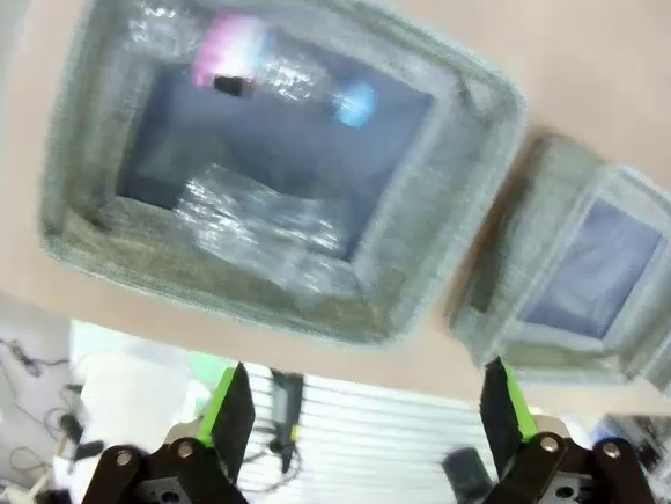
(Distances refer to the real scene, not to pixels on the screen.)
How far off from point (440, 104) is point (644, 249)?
32.2 cm

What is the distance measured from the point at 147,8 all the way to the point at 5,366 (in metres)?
1.850

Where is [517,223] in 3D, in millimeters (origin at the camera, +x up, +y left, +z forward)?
(24, -148, 320)

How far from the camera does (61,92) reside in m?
0.204

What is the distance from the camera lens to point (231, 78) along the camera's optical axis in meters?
0.282

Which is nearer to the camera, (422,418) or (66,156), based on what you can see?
(66,156)

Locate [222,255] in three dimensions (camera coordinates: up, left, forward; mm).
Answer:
(-3, 94, 340)

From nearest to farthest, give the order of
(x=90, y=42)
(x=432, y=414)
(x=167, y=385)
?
1. (x=90, y=42)
2. (x=167, y=385)
3. (x=432, y=414)

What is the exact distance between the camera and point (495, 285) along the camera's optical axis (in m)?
0.341

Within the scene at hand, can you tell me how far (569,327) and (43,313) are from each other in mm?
1653

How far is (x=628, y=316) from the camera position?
0.442 m

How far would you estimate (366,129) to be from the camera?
312 mm

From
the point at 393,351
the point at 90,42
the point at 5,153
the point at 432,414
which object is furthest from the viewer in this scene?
the point at 432,414

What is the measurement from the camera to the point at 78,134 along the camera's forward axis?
25.4 centimetres

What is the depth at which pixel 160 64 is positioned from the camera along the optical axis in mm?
269

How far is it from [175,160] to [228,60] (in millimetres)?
86

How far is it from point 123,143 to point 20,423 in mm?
2060

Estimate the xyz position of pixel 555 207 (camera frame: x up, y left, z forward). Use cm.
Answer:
(3.4, -16.6, 28.6)

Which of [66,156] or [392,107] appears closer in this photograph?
[66,156]

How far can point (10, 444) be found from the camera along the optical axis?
61.61 inches

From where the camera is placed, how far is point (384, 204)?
0.341 metres

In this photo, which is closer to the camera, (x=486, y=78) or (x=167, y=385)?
(x=486, y=78)

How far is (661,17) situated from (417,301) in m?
0.394
